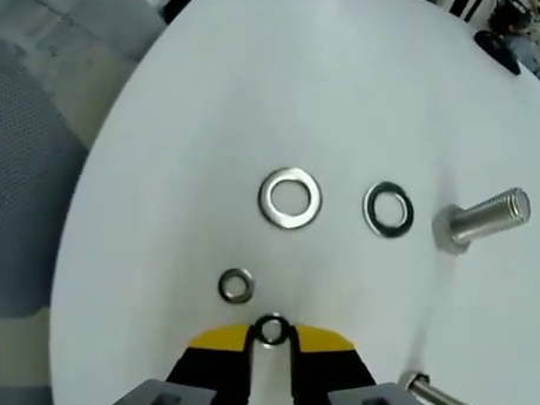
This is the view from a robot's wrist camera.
[request] How far apart are the small washer near 272,331 and the point at 153,332 in real space, point to point, in mm?
[reply] ~67 millimetres
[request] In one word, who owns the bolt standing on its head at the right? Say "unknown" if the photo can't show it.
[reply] Unknown
[request] For this image, determine the depth of the small washer near 272,331. Report lengths in mm.
[reply] ~116 millimetres
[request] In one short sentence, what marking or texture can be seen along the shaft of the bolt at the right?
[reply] The shaft has screw threads running around it.
[request] Of the counter near 290,72 and the point at 153,332, which is a longer way from the camera?
[reply] the counter near 290,72
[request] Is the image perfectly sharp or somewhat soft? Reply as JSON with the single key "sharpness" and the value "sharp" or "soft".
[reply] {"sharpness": "soft"}
